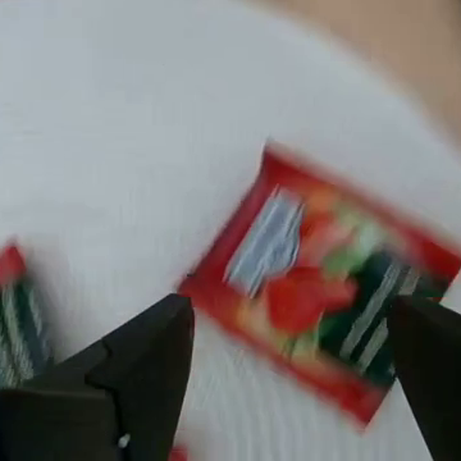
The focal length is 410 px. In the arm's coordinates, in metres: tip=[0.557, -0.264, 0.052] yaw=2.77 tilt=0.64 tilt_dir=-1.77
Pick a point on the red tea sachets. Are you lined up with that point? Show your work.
Red tea sachets: pixel (319, 297)
Going straight down, the gripper lands at: (292, 312)
Error right in the image ≈ 0.009 m
Error up in the image ≈ 0.005 m
Image right, in the arm's axes = (cos(yaw), sin(yaw)) = (cos(2.77), sin(2.77)) = (-0.932, 0.363)
Image up, in the arm's axes = (-sin(yaw), cos(yaw)) = (-0.363, -0.932)
Move = error right · image right + error up · image up = 0.009 · (-0.932, 0.363) + 0.005 · (-0.363, -0.932) = (-0.010, -0.001) m
Goal = tip + move = (0.557, -0.264) + (-0.010, -0.001) = (0.547, -0.265) m
Distance to move = √((-0.010)² + (-0.001)²) = 0.010 m
Lined up (within 0.02 m)? 0.010 < 0.02, so yes
